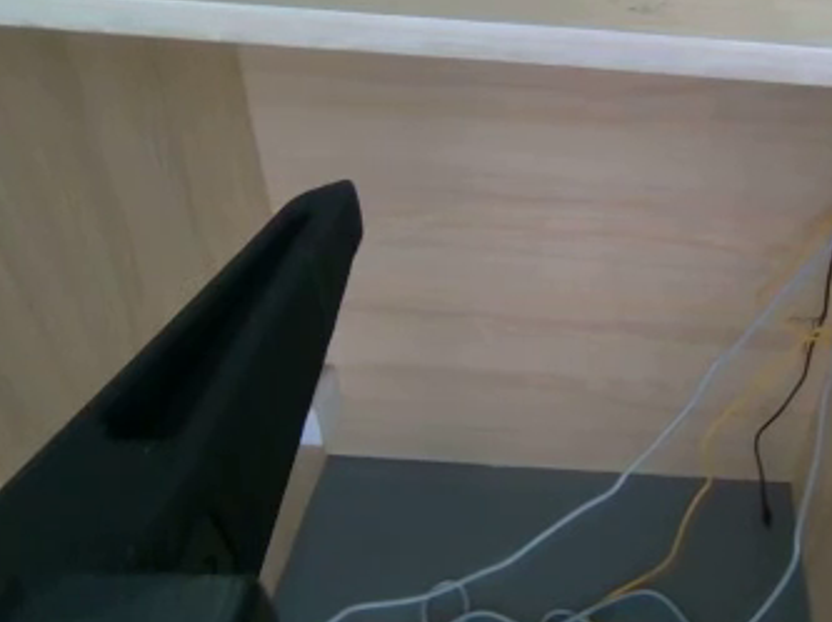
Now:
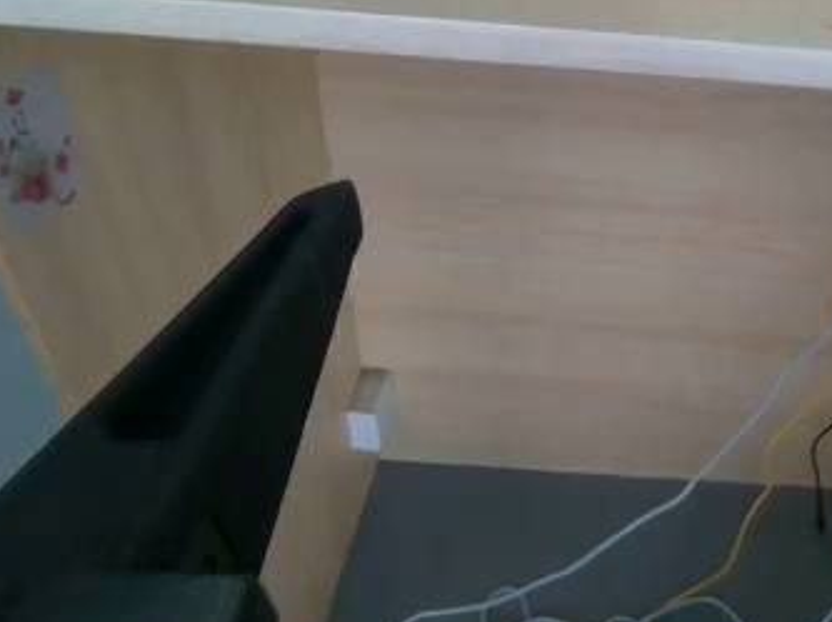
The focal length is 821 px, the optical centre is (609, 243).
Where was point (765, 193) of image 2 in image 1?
[691, 185]
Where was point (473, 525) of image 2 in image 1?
[415, 519]
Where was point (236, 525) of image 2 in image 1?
on the gripper
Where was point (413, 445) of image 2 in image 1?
[356, 440]
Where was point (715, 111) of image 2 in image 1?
[635, 103]
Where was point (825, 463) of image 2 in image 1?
[769, 455]
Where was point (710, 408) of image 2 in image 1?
[650, 401]
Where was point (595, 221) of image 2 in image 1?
[524, 214]
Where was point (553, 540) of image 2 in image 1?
[495, 534]
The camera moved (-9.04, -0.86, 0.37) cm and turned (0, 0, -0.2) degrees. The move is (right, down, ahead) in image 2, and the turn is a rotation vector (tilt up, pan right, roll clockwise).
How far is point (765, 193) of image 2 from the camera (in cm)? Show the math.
Match in image 1: (691, 185)
Lens distortion: small
With the camera's turn undone = (691, 185) rotated by (0, 0, 0.2) degrees = (691, 185)
Shift in x = 691 − 765 = -74 px
Pixels from centre = 691 − 609 = 82 px
Depth = (focal length × move right − pixels from centre × move ahead) ÷ shift = (821 × (-9.04) − 82 × 0.37) ÷ (-74) = (-7421.84 − 30.34) ÷ (-74) = -7452.18 ÷ (-74) = 100.7 cm
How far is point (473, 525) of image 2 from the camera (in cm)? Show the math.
Match in image 1: (415, 519)
Lens distortion: small
With the camera's turn undone = (415, 519) rotated by (0, 0, 0.2) degrees = (414, 518)
Shift in x = 414 − 473 = -59 px
Pixels from centre = 414 − 609 = -195 px
Depth = (focal length × move right − pixels from centre × move ahead) ÷ shift = (821 × (-9.04) − (-195) × 0.37) ÷ (-59) = (-7421.84 − (-72.15)) ÷ (-59) = -7349.69 ÷ (-59) = 124.6 cm
